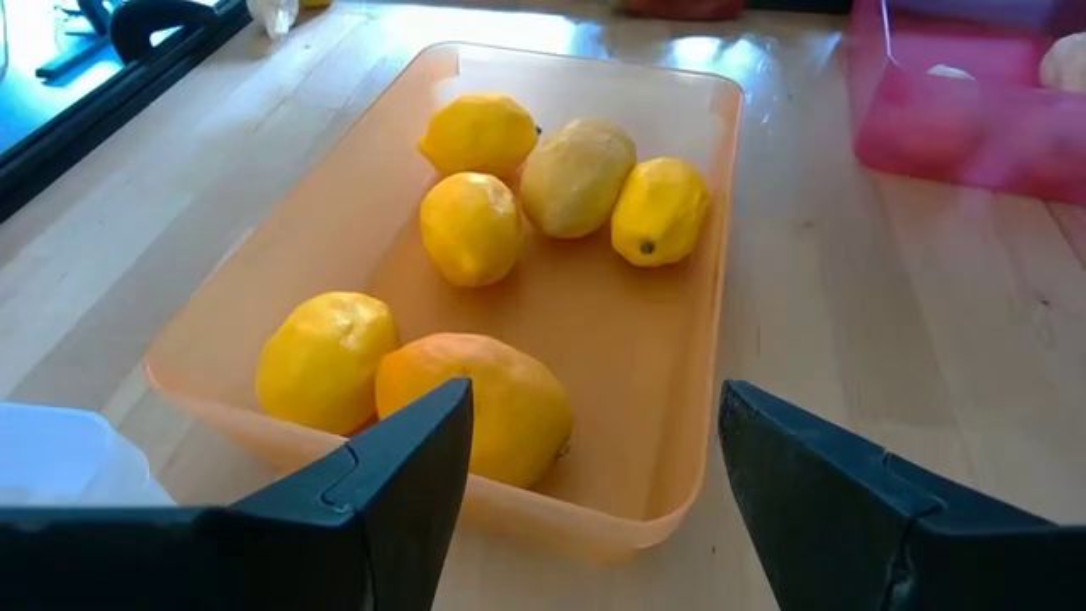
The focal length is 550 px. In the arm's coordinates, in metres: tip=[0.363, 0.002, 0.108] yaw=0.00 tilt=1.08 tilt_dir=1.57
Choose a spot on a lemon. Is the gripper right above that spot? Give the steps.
Lemon: pixel (333, 338)
Spot straight below the gripper: (587, 513)
Error right in the image ≈ -0.091 m
Error up in the image ≈ 0.069 m
Image right, in the arm's axes = (cos(yaw), sin(yaw)) = (cos(0.00), sin(0.00)) = (1.000, 0.000)
Image up, in the arm's axes = (-sin(yaw), cos(yaw)) = (0.000, 1.000)
Move = error right · image right + error up · image up = -0.091 · (1.000, 0.000) + 0.069 · (0.000, 1.000) = (-0.091, 0.069) m
New position = tip + move = (0.363, 0.002) + (-0.091, 0.069) = (0.272, 0.071) m
Length of the move = √((-0.091)² + 0.069²) = 0.114 m
Lined up (within 0.02 m)? 0.114 ≥ 0.02, so no
